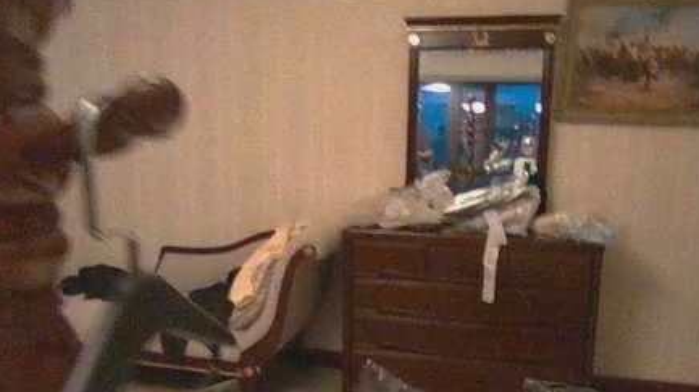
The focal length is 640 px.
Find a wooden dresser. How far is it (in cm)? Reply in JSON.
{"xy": [417, 318], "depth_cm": 303.2}
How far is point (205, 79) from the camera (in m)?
3.599
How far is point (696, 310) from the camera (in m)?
3.221
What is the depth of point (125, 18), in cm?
364.2
